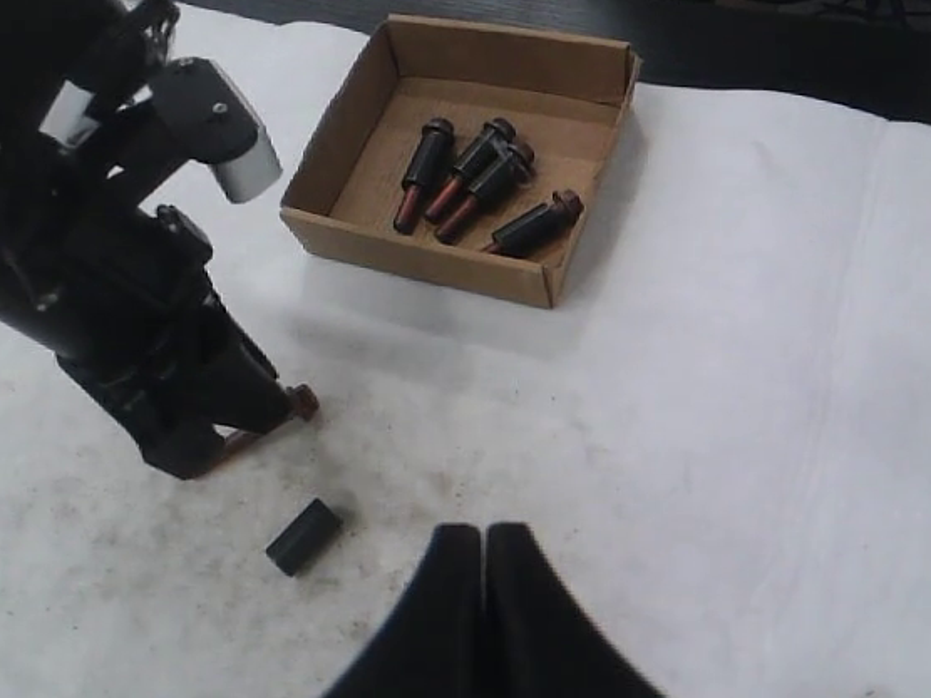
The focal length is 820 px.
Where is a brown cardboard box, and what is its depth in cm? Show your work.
Pixel: (565, 87)
Edge pixels: (325, 112), (598, 180)
Span in the image = sqrt((598 - 325)**2 + (180 - 112)**2) = 281 px
Real span ~ 16.0 cm
Distance = focal length * real span / span in the image = 820 * 16.0 / 281 = 46.7 cm
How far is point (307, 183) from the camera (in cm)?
45.9
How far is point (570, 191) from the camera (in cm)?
43.9
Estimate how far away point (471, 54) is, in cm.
49.0
